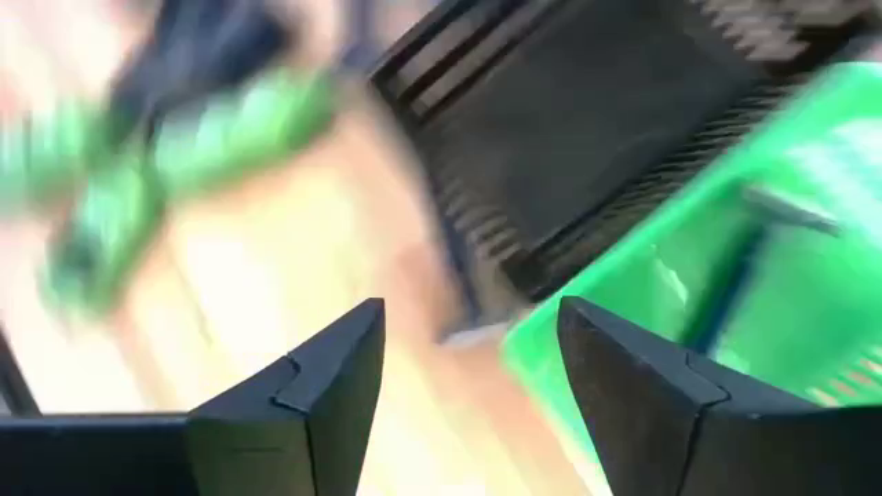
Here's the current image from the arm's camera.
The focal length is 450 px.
(1) The dark basket near x=607, y=126 remains still. In the picture, must the green basket near x=637, y=306 travel down or up to get to it? Answer in JSON.
Solution: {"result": "up"}
(2) Should the dark basket near x=607, y=126 be moved right or left so that it lands in the horizontal middle of the photo? Answer in JSON.
Solution: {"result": "left"}
(3) To withdraw sideways from the green basket near x=637, y=306, should the gripper move to the left or to the right? Answer in JSON.
Solution: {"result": "left"}
(4) Say the robot moves its gripper 0.1 m forward in the direction it's pointing. Would the fingertips end up past where they'd be level with the green basket near x=637, y=306? Answer in JSON.
Solution: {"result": true}
